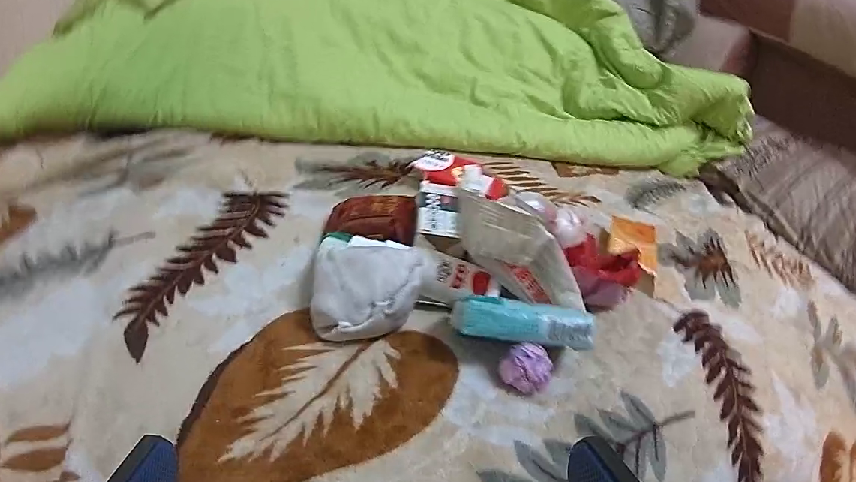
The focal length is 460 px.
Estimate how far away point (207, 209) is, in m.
0.357
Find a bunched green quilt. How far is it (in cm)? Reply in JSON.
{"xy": [346, 30], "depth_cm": 56.0}
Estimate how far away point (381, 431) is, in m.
0.207
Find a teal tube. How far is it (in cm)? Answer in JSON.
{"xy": [522, 323], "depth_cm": 22.7}
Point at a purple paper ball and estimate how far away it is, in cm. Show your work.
Pixel: (524, 369)
Opposite edges: (514, 390), (538, 345)
Size in the image = sqrt((538 - 514)^2 + (390 - 345)^2) = 51 px
Physical size ≈ 2.7 cm
Depth = focal length * physical size / size in the image = 460 * 2.7 / 51 = 24.4 cm
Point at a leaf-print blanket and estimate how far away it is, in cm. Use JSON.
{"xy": [301, 398], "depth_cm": 21.8}
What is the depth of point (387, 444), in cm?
20.2
